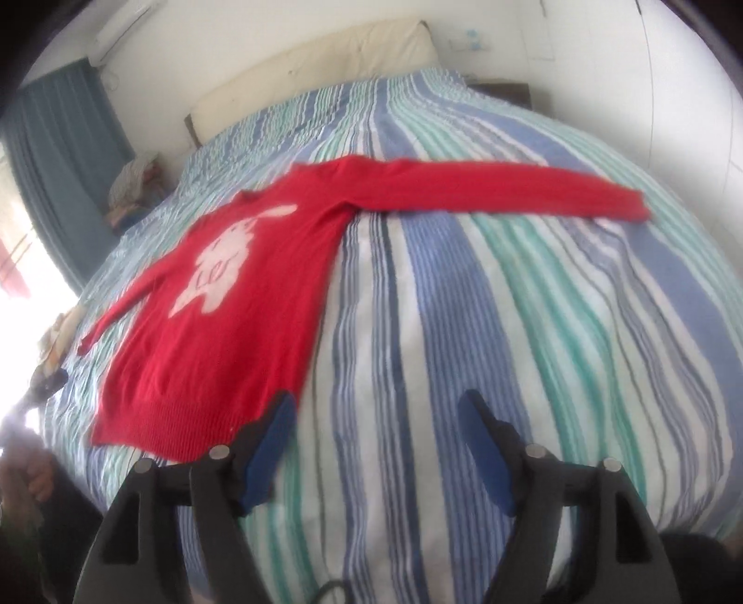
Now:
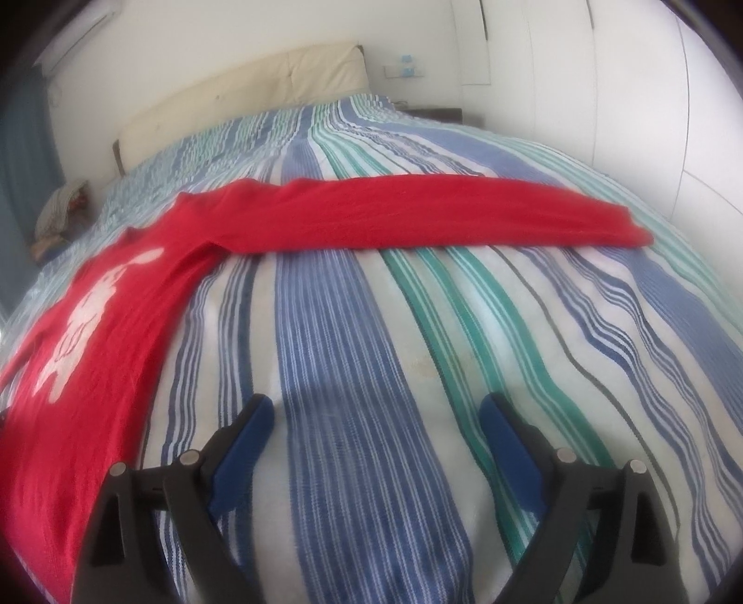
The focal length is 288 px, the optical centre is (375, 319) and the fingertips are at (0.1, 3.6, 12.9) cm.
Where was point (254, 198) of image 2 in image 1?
[367, 170]
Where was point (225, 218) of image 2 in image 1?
[349, 184]
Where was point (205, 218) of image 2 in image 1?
[328, 183]
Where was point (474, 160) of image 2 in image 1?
[533, 149]
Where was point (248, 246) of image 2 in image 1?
[380, 205]
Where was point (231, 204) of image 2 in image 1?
[349, 174]
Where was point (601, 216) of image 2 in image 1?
[619, 198]
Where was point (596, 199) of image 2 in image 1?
[620, 185]
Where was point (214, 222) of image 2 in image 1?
[340, 187]
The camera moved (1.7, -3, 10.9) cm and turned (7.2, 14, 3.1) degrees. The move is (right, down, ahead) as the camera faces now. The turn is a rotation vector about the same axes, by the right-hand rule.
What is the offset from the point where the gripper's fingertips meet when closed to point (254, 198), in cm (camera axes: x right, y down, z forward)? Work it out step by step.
Match in image 1: (367, 170)
Lens distortion: too large to triangulate
Depth ≈ 25.8 cm
Right of the camera ≈ -12.4 cm
Down from the camera ≈ -12.4 cm
Offset = (right, down, depth) − fingertips = (-12.4, -12.4, 25.8) − (0.1, 3.6, 12.9) = (-12.5, -16.0, 12.9) cm
Would closing now pinch that exact spot? no
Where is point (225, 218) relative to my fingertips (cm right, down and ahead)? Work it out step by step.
Match in image 1: (349, 184)
Lens distortion: too large to triangulate
Depth ≈ 22.9 cm
Right of the camera ≈ -13.9 cm
Down from the camera ≈ -9.3 cm
Offset = (right, down, depth) − fingertips = (-13.9, -9.3, 22.9) − (0.1, 3.6, 12.9) = (-14.0, -12.9, 10.0) cm
Would closing now pinch that exact spot? no
